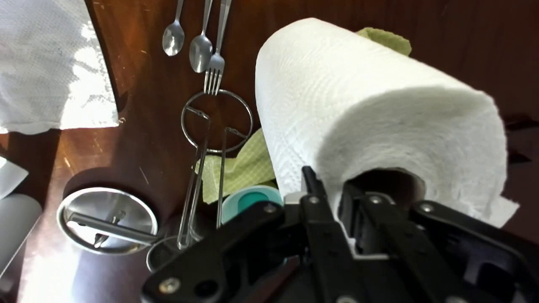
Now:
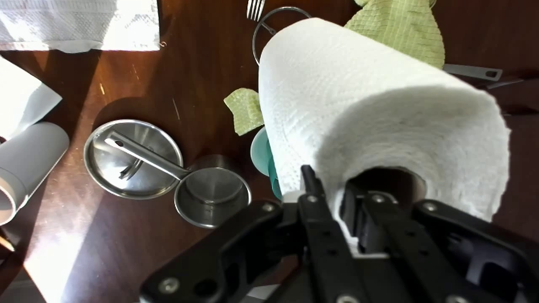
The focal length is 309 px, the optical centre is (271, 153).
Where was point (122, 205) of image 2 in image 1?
[101, 260]
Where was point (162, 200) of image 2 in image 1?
[140, 254]
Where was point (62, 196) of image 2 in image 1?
[43, 255]
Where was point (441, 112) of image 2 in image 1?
moved
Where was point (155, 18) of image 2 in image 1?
[110, 97]
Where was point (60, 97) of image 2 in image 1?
[26, 172]
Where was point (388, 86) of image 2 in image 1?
moved
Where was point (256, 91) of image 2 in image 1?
[223, 155]
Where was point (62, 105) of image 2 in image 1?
[30, 179]
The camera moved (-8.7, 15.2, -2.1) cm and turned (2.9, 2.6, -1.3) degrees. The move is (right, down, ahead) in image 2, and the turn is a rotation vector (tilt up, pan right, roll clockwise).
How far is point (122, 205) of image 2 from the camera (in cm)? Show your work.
In image 1: (101, 260)
Lens distortion: small
Without the rotation = (101, 260) rotated by (-2.9, -2.6, 1.3) degrees = (76, 277)
Parallax in y = 277 − 205 = 72 px
Pixels from centre = 277 − 153 = 124 px
Depth = (focal length × move down − pixels from centre × move ahead) / parallax = (309 × 15.2 − 124 × (-2.1)) / 72 = (4696.8 − (-260.4)) / 72 = 4957.2 / 72 = 68.8 cm
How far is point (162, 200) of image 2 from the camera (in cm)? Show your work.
In image 1: (140, 254)
Lens distortion: small
Without the rotation = (140, 254) rotated by (-2.9, -2.6, 1.3) degrees = (118, 271)
Parallax in y = 271 − 200 = 71 px
Pixels from centre = 271 − 153 = 118 px
Depth = (focal length × move down − pixels from centre × move ahead) / parallax = (309 × 15.2 − 118 × (-2.1)) / 71 = (4696.8 − (-247.8)) / 71 = 4944.6 / 71 = 69.6 cm
